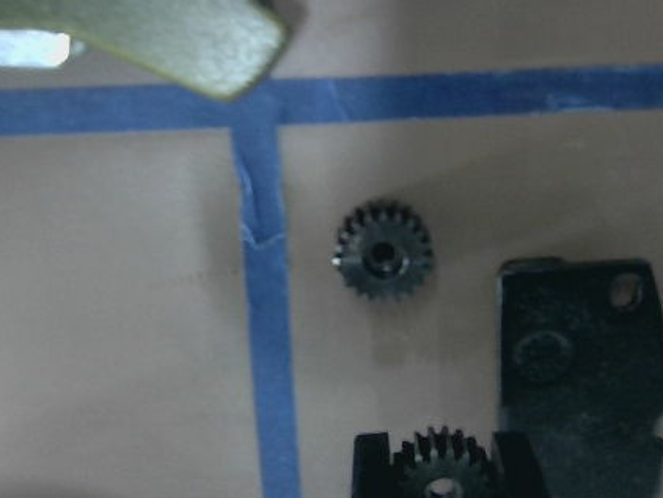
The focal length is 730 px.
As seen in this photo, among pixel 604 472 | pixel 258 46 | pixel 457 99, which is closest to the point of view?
pixel 258 46

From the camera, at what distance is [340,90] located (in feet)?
0.52

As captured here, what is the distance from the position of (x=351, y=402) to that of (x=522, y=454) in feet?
0.17

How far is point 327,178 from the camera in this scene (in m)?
0.17

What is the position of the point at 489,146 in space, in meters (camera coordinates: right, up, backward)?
(0.035, 0.023, -0.161)

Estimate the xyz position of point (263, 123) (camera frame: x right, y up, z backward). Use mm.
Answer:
(-15, 28, -161)

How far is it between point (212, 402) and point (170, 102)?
0.07 metres

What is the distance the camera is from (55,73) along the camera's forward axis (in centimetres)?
15.8

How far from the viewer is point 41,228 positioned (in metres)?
0.17

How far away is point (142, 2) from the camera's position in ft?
0.43

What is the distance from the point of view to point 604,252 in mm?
169

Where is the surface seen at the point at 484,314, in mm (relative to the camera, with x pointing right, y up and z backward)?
(37, -16, -176)

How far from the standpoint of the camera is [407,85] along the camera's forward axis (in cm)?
15.7

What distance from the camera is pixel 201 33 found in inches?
5.29

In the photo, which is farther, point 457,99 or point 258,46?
point 457,99

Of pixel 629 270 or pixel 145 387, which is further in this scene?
pixel 145 387

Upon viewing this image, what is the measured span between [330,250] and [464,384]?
0.160 ft

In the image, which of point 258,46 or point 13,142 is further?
point 13,142

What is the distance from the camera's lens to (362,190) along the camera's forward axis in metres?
0.17

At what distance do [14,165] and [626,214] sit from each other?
0.14m

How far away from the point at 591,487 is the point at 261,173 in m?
0.11

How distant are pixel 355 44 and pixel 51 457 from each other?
0.13 metres

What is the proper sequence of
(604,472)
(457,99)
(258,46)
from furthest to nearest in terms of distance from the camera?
(604,472) > (457,99) > (258,46)
